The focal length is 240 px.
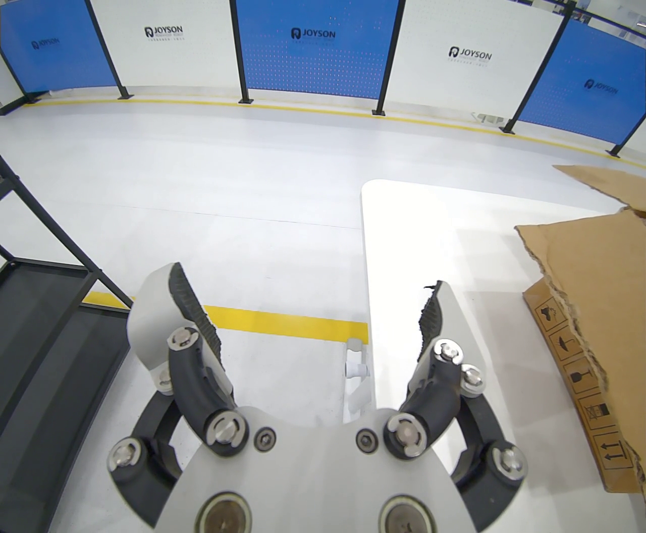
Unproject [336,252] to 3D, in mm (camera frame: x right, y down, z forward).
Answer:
(122, -99, 1269)

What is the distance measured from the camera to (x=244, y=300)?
107.6 centimetres

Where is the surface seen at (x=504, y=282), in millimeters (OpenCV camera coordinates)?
(279, 16, 343)

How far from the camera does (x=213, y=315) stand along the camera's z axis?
102.0 centimetres

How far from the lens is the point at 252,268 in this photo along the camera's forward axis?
3.870 ft

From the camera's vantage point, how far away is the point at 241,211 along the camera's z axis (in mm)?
1413

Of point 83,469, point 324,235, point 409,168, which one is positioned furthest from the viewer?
point 409,168

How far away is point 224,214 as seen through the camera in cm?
138.9

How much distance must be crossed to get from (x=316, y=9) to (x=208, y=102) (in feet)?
4.189

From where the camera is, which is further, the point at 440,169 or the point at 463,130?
the point at 463,130

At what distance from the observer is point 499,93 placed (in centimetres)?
217.3

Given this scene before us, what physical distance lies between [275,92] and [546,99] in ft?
8.828

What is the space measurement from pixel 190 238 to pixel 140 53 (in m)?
2.366

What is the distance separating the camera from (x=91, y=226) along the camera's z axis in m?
1.281

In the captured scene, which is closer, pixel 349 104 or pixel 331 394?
pixel 331 394

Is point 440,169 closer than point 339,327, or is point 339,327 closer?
point 339,327

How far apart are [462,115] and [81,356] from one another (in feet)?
11.193

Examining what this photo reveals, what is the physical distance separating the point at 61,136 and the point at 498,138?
4003mm

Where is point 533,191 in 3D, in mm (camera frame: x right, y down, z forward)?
(1693, -622, 1765)

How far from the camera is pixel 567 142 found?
7.916ft

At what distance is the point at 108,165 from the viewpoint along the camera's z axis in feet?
5.311

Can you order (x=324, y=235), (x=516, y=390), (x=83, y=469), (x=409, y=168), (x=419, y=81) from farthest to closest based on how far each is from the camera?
1. (x=419, y=81)
2. (x=409, y=168)
3. (x=324, y=235)
4. (x=83, y=469)
5. (x=516, y=390)

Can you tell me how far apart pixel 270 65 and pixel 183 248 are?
2.084 meters
